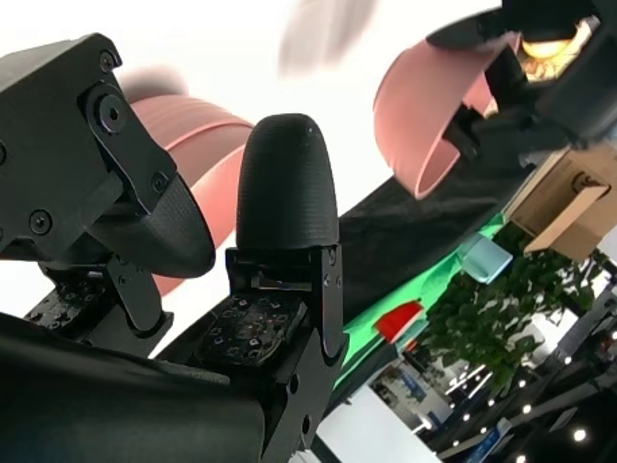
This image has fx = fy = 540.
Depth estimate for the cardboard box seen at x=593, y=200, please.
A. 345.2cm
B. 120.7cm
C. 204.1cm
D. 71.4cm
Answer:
C.
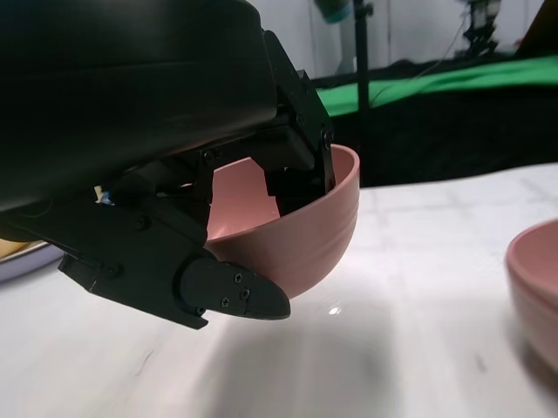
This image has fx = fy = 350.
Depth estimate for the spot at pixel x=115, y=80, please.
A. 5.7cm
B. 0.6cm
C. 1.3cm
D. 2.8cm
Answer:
A.
